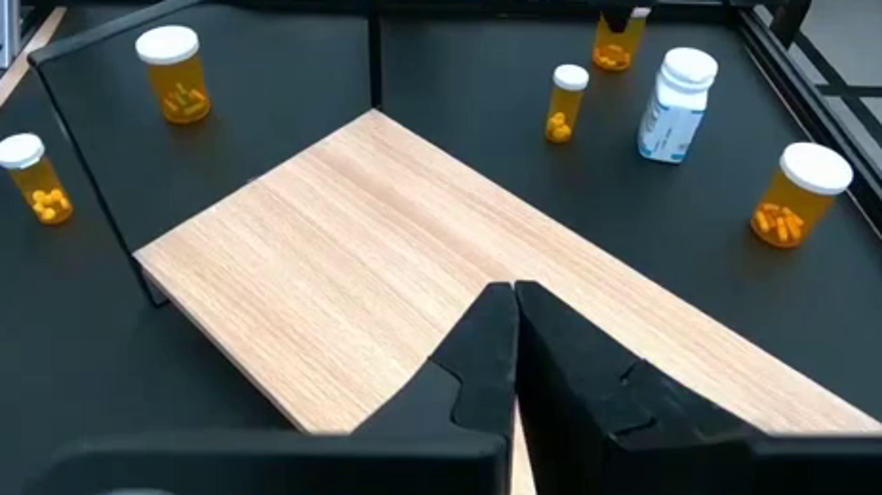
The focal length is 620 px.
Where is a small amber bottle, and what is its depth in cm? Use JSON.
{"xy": [21, 158], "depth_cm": 38.8}
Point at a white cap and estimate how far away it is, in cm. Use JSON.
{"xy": [814, 166], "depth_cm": 41.5}
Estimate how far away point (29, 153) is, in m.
0.392
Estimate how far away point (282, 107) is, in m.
0.533
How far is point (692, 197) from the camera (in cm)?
48.5
